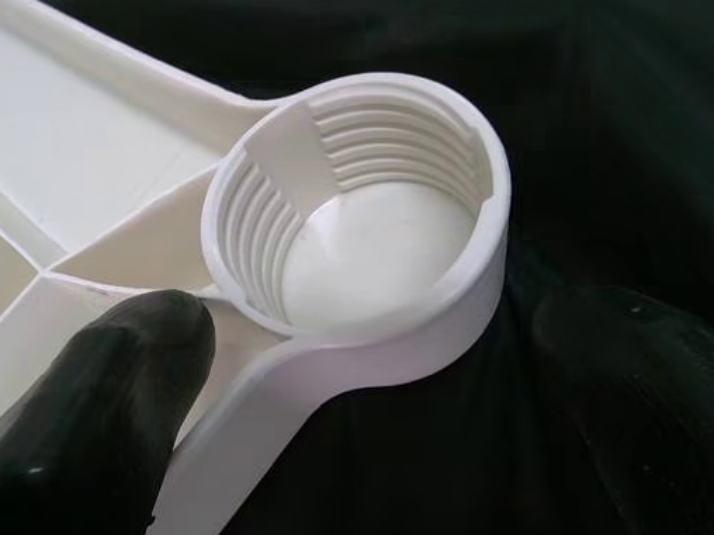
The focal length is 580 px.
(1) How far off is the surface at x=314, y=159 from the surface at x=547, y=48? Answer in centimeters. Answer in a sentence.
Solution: The direct distance between the surface at x=547, y=48 and the surface at x=314, y=159 works out to 7.2 centimeters.
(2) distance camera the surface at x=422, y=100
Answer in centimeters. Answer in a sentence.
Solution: The range from the camera to the surface at x=422, y=100 is 12.8 centimeters.
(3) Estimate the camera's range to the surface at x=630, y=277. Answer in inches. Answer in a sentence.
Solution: The camera is separated from the surface at x=630, y=277 by 5.1 inches.
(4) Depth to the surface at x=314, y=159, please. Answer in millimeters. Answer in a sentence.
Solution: The range from the camera to the surface at x=314, y=159 is 144 millimeters.
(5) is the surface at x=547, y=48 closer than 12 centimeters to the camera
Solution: No.
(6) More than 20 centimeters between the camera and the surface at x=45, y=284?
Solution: No.
